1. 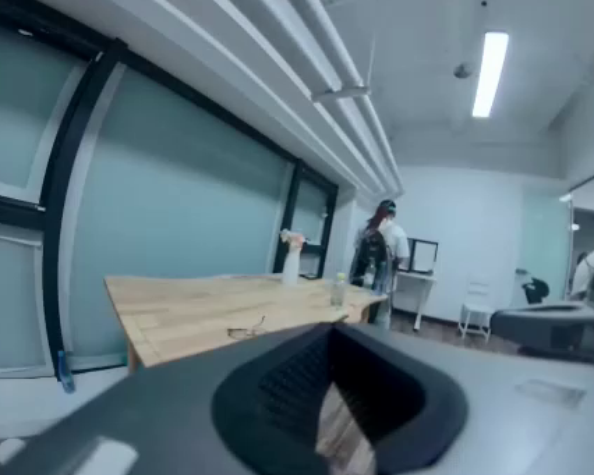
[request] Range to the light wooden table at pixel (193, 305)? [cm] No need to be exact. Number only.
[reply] 73
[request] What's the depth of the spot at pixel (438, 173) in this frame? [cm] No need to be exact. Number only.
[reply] 297
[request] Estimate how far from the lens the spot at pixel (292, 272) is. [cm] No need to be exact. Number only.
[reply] 132
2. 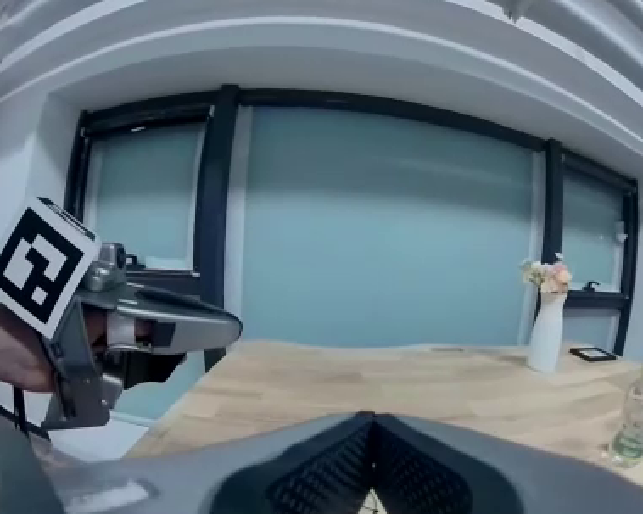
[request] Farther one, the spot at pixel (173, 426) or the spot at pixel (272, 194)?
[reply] spot at pixel (272, 194)
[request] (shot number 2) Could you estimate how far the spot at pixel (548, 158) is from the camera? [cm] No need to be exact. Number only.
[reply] 104
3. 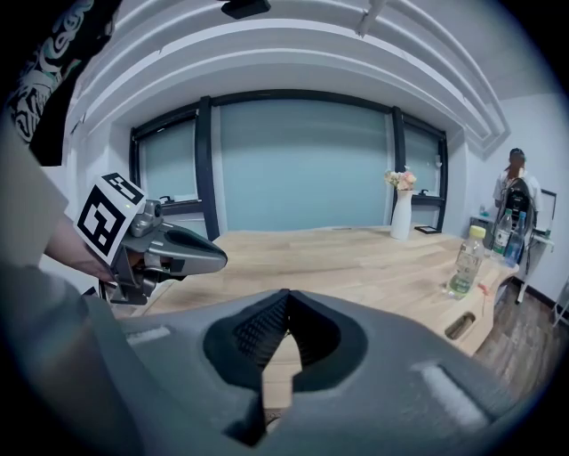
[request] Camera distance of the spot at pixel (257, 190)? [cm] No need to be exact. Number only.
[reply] 105
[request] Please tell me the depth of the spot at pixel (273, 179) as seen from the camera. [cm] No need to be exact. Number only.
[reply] 104
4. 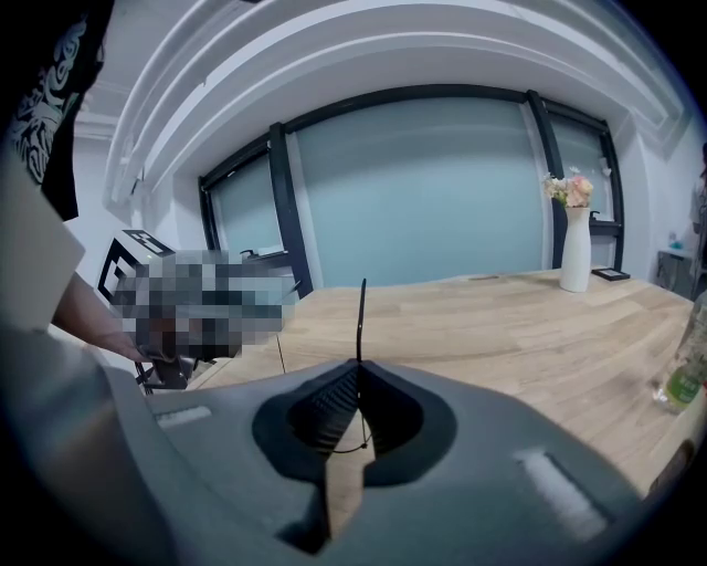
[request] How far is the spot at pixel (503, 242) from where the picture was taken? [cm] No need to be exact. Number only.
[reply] 78
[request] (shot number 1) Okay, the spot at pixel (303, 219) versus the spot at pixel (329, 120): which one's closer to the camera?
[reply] spot at pixel (329, 120)
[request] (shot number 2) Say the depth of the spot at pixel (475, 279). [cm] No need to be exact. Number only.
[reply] 113
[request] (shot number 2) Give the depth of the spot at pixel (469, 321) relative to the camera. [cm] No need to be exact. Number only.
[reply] 114
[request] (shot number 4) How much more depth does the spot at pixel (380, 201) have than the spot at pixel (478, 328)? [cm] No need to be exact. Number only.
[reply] 61
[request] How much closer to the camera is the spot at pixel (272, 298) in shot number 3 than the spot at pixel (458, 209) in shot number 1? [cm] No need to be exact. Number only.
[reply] 266
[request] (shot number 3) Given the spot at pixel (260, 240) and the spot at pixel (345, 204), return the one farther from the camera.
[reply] spot at pixel (345, 204)
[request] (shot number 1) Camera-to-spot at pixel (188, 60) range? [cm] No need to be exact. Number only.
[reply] 82
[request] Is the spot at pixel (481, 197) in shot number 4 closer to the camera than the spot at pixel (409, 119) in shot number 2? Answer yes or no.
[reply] Yes.
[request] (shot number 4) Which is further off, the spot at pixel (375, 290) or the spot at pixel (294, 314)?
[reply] spot at pixel (375, 290)
